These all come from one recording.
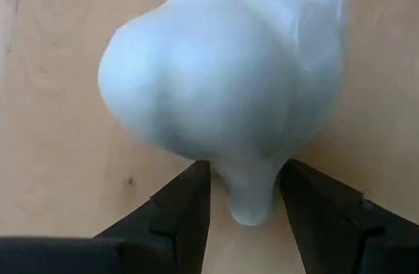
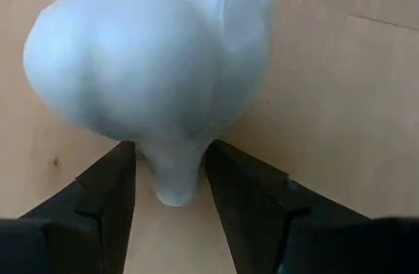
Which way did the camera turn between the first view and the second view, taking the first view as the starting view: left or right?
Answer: right
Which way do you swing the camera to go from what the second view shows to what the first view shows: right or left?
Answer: left
